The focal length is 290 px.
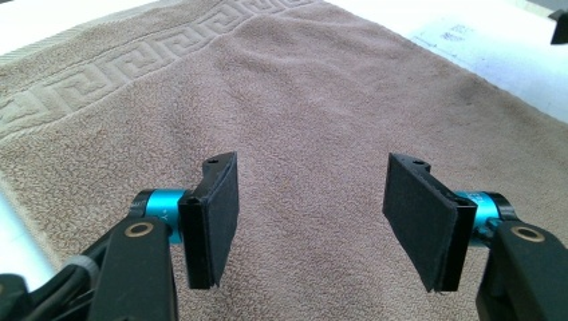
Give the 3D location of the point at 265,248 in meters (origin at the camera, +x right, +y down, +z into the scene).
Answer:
(-0.010, 0.049, 0.163)

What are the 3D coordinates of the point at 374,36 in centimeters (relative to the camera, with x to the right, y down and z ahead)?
(9.4, -12.9, 30.1)

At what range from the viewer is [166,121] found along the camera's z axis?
21.0 cm

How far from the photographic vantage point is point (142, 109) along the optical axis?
0.704 feet

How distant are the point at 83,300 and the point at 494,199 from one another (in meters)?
0.101

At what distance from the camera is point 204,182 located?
0.082 metres

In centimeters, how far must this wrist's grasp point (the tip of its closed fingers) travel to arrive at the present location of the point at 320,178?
8.0

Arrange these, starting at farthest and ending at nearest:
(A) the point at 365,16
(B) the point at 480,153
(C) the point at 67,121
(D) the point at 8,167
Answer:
1. (A) the point at 365,16
2. (B) the point at 480,153
3. (C) the point at 67,121
4. (D) the point at 8,167

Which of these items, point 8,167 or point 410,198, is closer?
point 410,198

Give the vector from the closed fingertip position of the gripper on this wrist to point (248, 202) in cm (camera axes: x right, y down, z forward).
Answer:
(-3.1, 1.8, 6.4)

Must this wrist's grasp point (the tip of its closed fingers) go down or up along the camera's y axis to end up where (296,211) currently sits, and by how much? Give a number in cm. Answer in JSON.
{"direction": "down", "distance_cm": 2.4}

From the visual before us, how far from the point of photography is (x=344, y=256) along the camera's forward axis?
0.164m

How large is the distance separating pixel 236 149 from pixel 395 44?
0.207 meters

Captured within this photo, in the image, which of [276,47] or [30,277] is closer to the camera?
[30,277]

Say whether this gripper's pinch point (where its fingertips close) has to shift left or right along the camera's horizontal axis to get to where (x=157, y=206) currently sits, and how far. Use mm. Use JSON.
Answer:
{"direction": "left", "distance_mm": 44}

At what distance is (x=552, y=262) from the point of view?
56 mm

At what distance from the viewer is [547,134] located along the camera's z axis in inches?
9.31

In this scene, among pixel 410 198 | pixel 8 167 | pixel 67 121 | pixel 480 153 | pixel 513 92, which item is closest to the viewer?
pixel 410 198

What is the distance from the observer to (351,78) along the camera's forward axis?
263mm

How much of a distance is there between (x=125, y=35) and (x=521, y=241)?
0.312m

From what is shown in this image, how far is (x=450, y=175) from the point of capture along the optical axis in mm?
207

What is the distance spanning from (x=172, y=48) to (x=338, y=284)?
0.775ft

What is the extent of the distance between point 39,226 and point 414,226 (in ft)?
0.613

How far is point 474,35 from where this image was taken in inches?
12.82

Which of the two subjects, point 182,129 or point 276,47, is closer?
point 182,129

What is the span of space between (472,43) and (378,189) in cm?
24.0

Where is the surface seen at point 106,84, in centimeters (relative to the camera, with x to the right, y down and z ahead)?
(-13.9, -5.9, 22.5)
